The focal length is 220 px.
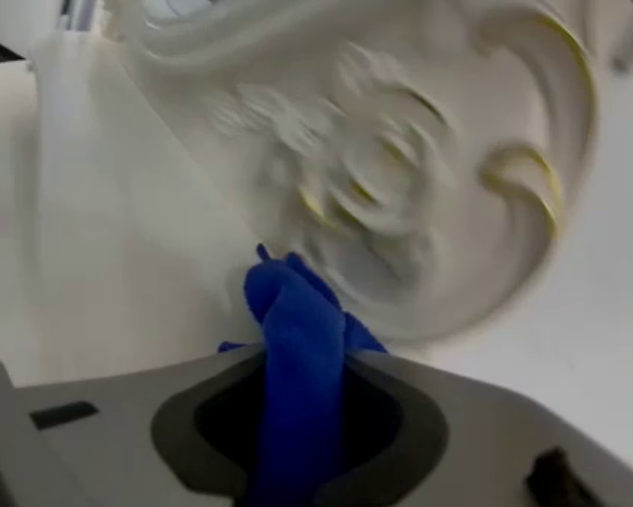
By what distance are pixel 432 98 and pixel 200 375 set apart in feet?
0.450

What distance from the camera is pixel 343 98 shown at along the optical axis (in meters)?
0.088

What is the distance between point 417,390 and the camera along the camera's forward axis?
2.72 inches

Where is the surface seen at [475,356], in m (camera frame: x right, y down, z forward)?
(0.090, 0.059, 0.109)

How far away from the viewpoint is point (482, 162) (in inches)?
2.96

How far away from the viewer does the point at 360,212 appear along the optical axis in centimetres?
9.2

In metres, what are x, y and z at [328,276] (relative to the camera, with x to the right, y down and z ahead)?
(0.007, 0.014, 0.135)

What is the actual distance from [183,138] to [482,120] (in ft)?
0.710

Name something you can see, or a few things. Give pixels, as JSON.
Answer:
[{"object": "cloth", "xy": [297, 315]}]

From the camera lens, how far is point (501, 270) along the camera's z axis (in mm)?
84

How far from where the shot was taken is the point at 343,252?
0.394 ft

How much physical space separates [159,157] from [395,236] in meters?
0.194

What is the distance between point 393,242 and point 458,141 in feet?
0.164

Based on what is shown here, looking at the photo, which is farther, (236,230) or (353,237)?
(236,230)

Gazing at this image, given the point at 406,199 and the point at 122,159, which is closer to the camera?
the point at 406,199

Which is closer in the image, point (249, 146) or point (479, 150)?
point (479, 150)

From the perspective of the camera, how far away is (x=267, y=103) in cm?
11.2

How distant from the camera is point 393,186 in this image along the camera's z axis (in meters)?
0.084
